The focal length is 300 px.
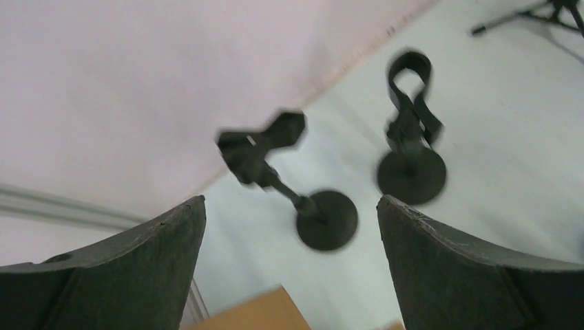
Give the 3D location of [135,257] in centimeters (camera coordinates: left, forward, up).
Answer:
(4.5, 8.3, -2.6)

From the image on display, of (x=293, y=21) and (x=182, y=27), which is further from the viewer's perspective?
(x=293, y=21)

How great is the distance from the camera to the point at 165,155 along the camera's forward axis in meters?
0.54

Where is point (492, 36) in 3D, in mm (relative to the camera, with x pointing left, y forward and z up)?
(-359, 532, 234)

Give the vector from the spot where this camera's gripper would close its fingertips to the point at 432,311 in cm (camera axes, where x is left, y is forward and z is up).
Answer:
(-4.4, -5.9, -2.6)

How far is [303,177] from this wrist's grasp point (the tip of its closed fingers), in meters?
0.42

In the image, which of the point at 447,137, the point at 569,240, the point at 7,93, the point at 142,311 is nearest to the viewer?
the point at 142,311

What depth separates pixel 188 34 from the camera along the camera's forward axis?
0.40m

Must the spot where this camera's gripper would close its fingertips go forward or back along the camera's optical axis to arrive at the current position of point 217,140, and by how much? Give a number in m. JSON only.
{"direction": "forward", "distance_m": 0.103}

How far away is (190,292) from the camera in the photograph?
1.861 feet

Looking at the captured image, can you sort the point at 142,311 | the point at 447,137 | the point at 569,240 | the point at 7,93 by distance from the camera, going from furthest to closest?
the point at 447,137 → the point at 569,240 → the point at 7,93 → the point at 142,311

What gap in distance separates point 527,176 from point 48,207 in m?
0.73

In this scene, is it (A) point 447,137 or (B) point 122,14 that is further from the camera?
(A) point 447,137

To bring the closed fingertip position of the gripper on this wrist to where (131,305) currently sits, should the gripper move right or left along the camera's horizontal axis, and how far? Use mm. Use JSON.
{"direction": "left", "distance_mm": 44}

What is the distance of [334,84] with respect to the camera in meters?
0.62

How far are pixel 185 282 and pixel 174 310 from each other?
0.01 meters

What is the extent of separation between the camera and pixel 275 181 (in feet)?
0.99

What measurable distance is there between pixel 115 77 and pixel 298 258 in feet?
1.29

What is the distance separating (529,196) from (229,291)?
0.51 meters

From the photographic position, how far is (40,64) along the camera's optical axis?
0.34 meters

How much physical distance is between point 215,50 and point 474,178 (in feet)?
1.46

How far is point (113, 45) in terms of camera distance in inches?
14.28

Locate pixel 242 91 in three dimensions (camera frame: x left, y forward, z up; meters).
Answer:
(0.092, 0.525, 0.132)

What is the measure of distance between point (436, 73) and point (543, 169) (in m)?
0.23

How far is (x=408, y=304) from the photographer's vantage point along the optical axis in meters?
0.11

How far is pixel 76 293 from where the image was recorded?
0.06 m

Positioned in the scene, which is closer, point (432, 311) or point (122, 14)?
point (432, 311)
